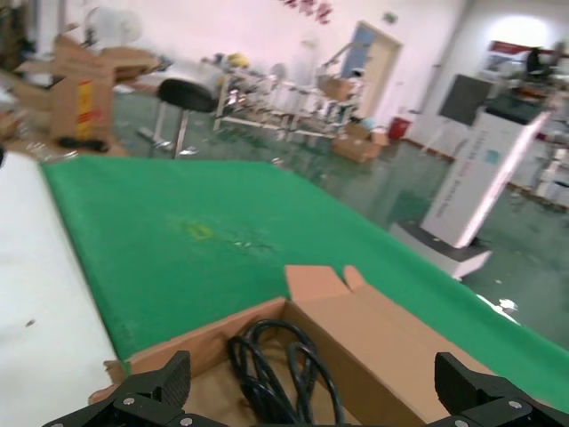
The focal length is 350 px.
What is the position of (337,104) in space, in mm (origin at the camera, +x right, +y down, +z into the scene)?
(797, -1737, 5440)

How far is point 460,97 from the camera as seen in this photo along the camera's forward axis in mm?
5931

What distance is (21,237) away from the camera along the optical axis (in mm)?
419

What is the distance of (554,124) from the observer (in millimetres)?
2126

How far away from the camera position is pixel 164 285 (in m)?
0.415

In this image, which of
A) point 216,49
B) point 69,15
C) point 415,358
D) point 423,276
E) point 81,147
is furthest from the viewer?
point 216,49

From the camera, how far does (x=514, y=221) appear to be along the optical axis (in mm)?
4264

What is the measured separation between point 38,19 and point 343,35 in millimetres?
3934

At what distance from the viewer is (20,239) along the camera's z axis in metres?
0.416

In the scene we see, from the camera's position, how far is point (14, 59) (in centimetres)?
301.0

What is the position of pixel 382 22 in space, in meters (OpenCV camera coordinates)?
(1.551, -3.108, 5.562)

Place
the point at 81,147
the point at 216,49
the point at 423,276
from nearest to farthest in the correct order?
the point at 423,276
the point at 81,147
the point at 216,49

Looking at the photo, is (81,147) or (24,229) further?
(81,147)

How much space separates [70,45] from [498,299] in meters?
2.840

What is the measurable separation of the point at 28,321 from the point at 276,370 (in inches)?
9.47

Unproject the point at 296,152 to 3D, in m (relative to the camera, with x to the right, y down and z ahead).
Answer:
(0.128, -0.801, 4.437)

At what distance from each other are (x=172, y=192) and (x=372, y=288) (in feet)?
1.281

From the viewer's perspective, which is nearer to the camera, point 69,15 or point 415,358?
point 415,358

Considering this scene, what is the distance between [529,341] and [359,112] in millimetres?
6167

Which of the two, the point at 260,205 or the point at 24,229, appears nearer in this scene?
the point at 24,229

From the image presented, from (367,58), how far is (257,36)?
2.130 m

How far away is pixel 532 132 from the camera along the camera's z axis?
2046 millimetres

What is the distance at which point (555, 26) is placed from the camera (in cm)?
527.7
